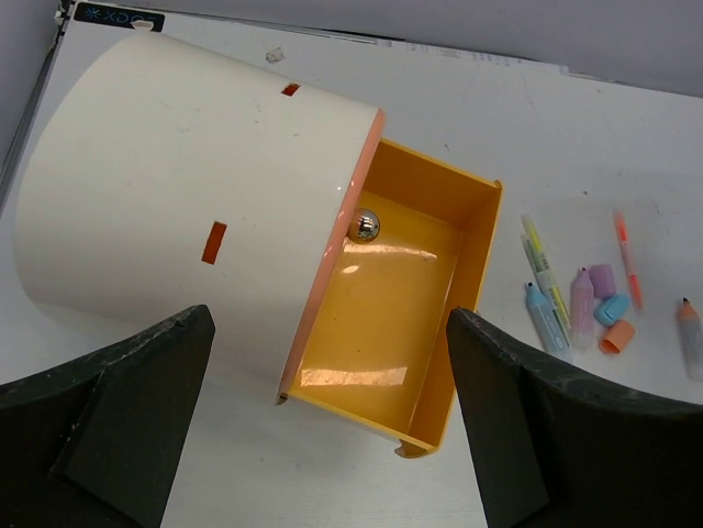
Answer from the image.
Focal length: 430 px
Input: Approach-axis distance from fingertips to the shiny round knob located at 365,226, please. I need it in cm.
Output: Still 11.2 cm.
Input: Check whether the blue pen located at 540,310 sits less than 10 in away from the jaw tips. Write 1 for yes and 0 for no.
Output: 0
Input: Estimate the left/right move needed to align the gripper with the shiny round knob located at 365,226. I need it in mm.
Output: Something like 18 mm right.
